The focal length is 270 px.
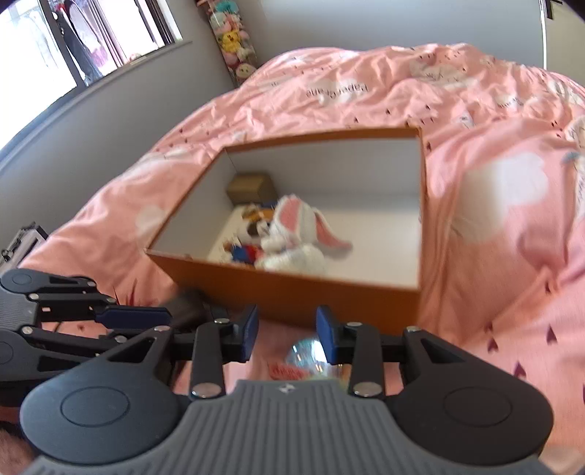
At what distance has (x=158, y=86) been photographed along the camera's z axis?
58.74 inches

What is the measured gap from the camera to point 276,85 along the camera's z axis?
843 mm

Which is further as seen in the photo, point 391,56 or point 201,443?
point 391,56

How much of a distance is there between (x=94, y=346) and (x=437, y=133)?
54.3 centimetres

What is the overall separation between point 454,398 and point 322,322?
6.7 cm

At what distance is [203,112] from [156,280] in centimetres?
65.0

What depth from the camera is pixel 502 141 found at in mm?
288

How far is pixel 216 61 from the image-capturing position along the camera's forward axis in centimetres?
187.4

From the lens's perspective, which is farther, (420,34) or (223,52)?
(223,52)

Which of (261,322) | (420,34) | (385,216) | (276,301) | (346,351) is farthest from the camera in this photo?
(420,34)

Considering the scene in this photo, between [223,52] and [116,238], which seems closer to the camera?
[116,238]

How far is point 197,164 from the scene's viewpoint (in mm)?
546

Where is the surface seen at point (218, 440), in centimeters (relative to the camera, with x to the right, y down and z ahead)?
(-1.3, 3.6, 4.0)

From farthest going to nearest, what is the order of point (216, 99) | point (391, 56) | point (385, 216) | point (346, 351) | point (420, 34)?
point (420, 34) → point (216, 99) → point (391, 56) → point (385, 216) → point (346, 351)

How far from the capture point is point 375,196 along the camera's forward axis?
1.269ft

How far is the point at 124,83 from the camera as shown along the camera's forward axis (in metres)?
1.27

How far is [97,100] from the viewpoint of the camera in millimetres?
1149

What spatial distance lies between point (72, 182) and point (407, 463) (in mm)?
1694

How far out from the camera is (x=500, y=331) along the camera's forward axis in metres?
0.17

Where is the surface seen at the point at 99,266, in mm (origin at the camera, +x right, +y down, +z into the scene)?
(-285, 32, 344)

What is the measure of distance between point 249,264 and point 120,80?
171.2 centimetres

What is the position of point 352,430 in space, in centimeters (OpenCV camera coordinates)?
(1.3, 3.6, 4.3)

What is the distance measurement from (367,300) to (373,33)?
2159mm
